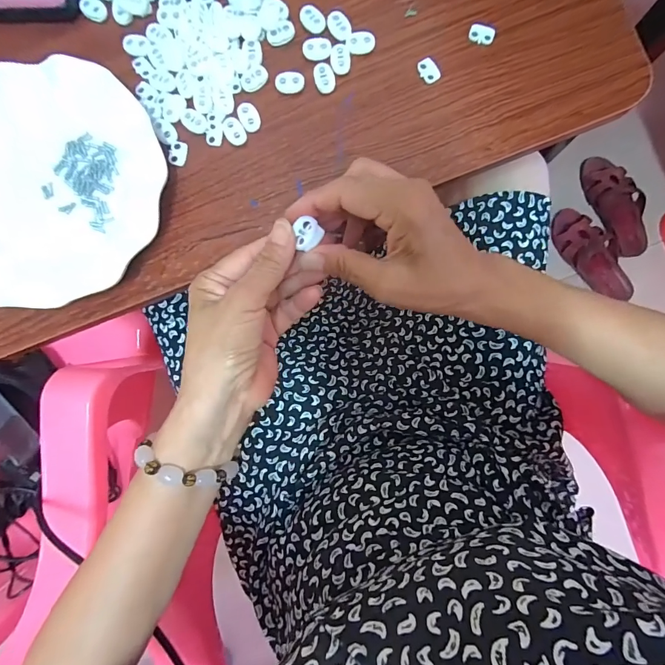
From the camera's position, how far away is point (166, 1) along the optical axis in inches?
12.30

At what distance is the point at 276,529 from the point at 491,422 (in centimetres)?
25.1

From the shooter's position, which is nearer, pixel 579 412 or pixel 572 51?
pixel 572 51

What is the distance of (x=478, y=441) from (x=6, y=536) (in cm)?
61.2

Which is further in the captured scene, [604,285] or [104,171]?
[604,285]

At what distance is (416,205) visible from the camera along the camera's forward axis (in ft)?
0.71

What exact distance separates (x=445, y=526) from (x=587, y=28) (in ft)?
1.32

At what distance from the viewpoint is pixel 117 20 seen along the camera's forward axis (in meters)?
0.32

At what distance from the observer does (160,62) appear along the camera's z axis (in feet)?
1.02

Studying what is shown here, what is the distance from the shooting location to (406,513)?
31.2 cm

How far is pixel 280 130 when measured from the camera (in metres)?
0.31

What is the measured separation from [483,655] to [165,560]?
19.1cm

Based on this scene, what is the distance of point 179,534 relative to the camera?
0.24 metres

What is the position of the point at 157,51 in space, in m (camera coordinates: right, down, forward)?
(-0.141, -0.227, 0.313)

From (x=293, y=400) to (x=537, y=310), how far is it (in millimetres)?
269

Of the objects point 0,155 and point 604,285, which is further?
point 604,285

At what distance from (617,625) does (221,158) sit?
1.225 ft

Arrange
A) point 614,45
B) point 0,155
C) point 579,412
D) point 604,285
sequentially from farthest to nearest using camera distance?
point 604,285 > point 579,412 > point 0,155 > point 614,45

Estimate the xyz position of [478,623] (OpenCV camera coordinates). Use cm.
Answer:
(7.1, 14.0, 17.9)

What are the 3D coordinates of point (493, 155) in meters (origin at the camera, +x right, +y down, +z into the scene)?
(0.126, -0.138, 0.292)

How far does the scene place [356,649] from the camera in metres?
0.19

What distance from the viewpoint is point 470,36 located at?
29.6cm

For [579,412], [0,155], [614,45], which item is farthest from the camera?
[579,412]
